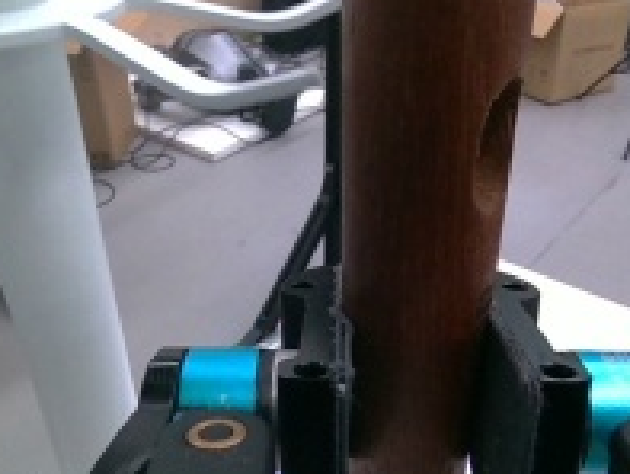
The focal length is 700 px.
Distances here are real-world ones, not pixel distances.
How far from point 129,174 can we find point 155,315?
2.510 feet

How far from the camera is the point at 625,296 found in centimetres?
178.0

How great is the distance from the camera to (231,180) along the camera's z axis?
229.1 centimetres

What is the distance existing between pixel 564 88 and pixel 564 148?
457mm

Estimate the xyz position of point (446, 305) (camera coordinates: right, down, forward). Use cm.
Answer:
(1.6, 0.9, 8.5)

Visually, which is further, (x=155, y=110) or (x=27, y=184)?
(x=155, y=110)

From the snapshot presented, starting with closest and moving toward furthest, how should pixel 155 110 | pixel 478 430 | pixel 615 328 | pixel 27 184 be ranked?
pixel 478 430, pixel 27 184, pixel 615 328, pixel 155 110

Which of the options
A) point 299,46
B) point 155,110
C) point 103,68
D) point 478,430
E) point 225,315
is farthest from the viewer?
point 299,46

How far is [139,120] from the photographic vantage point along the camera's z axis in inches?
102.33

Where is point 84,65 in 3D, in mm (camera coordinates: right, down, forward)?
(-695, -514, 2165)

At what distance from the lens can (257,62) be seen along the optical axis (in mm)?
2666

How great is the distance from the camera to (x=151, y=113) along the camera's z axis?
8.677 ft

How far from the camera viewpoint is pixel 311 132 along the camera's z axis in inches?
102.73

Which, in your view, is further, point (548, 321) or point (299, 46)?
point (299, 46)

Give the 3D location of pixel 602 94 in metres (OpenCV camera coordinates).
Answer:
(1.230, -0.605, 2.975)

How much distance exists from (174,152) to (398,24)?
2.46m

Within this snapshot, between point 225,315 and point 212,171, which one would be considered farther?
point 212,171

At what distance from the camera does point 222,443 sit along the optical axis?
2.66 inches

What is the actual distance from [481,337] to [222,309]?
167.5 centimetres

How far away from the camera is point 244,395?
3.20 inches

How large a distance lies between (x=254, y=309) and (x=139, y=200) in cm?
66.0

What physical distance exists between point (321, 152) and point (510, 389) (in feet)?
7.91

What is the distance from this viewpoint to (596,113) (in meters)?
2.80
